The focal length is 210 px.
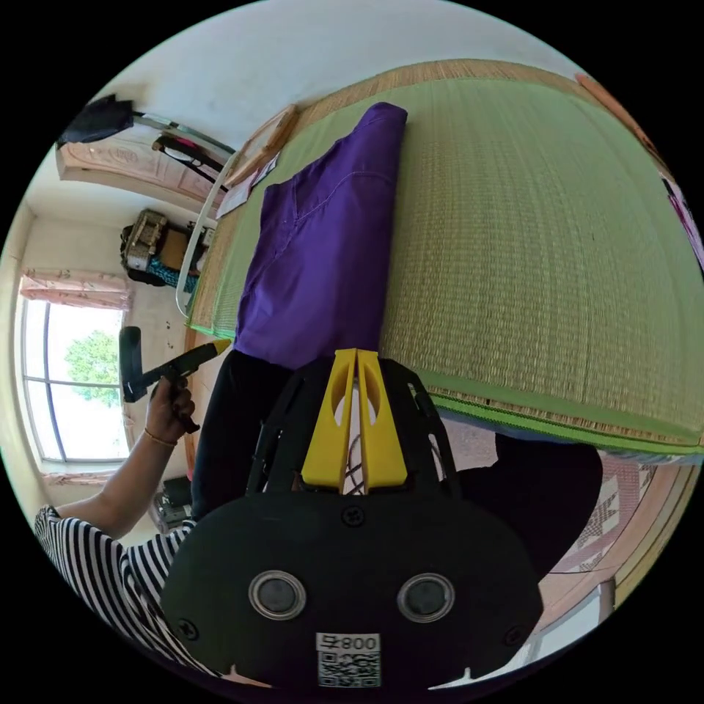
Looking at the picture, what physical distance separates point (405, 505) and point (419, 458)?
0.069 feet

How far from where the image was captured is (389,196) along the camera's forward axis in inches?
11.01

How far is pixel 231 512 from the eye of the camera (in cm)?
4.2

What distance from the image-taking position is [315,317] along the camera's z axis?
279mm

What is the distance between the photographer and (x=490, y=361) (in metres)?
0.216

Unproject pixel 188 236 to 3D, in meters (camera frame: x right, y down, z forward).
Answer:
(-1.944, -1.392, 1.668)

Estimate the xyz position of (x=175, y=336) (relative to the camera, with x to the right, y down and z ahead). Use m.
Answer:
(-2.629, -0.307, 2.323)

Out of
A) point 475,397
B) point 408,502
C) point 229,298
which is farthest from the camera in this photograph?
point 229,298

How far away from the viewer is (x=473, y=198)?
228 mm

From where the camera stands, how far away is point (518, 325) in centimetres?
20.0

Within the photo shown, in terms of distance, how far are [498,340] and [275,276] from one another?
359mm

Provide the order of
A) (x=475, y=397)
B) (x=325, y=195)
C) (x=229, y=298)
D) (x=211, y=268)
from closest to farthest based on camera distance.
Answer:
(x=475, y=397) < (x=325, y=195) < (x=229, y=298) < (x=211, y=268)

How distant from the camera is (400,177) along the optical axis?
0.974 ft

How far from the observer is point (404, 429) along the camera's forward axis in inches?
2.98

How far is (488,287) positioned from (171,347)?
3532 mm

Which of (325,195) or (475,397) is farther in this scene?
(325,195)

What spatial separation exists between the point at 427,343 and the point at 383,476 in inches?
8.74

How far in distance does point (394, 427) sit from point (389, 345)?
8.55 inches

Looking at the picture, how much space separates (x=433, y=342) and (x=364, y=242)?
0.551 feet

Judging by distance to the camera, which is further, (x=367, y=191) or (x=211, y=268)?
(x=211, y=268)

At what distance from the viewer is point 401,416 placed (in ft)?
0.265

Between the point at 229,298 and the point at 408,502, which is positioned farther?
the point at 229,298

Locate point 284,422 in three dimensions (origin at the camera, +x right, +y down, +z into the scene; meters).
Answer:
(-0.028, 0.025, 0.076)
